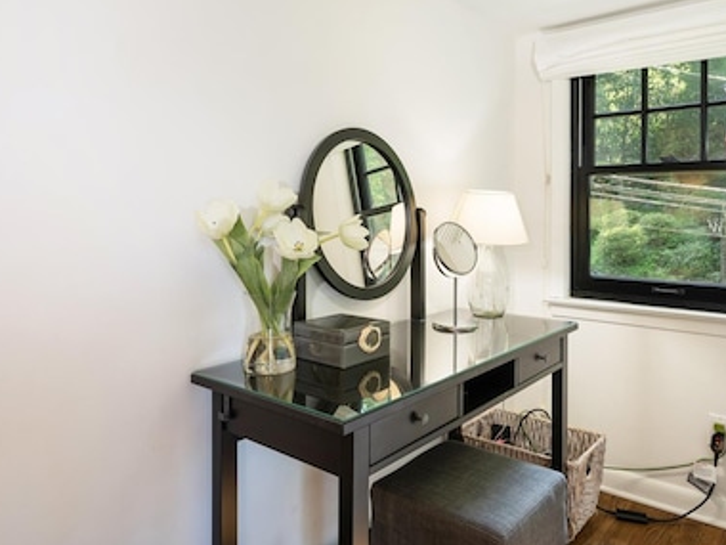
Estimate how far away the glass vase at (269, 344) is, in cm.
144.9
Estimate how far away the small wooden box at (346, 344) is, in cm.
153.9
